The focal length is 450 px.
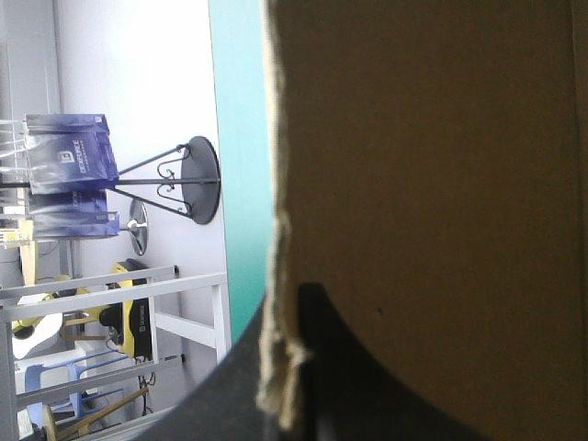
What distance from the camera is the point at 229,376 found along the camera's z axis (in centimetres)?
7.6

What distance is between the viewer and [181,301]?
3287 mm

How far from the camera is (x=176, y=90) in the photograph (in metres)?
3.067

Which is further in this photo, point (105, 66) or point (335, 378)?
point (105, 66)

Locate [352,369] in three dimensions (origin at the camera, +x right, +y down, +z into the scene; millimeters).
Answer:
(10, 29, 77)

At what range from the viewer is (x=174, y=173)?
3209mm

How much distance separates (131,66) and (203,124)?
1275 mm

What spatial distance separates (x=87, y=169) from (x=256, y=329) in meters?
2.884

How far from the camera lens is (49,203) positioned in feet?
8.586

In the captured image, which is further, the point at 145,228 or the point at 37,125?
the point at 145,228

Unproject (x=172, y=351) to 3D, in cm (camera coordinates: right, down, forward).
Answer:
(-85.2, 111.1, 330.3)

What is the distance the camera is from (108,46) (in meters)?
4.049

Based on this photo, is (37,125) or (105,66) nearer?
(37,125)

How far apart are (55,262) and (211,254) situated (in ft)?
7.627

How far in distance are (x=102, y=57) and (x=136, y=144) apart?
3.728 feet

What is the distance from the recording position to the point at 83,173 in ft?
8.852

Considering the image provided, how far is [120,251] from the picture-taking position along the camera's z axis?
397.5 centimetres
